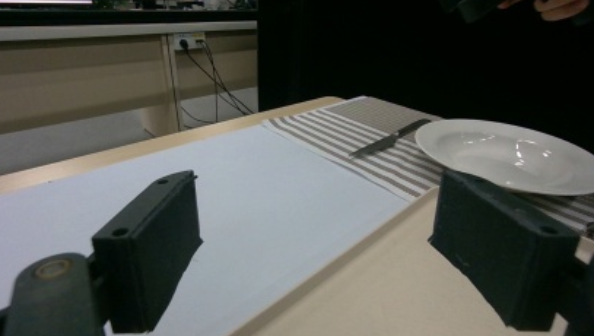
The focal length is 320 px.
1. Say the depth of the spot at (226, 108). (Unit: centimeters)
roughly 141.8 cm
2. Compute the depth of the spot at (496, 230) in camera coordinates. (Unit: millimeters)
roughly 77 mm
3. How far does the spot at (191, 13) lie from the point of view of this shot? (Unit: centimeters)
roughly 116.6 cm
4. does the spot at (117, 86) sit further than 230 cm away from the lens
nope
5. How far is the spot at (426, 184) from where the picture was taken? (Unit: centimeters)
roughly 40.2 cm
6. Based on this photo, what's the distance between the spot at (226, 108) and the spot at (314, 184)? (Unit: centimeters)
roughly 112.3 cm
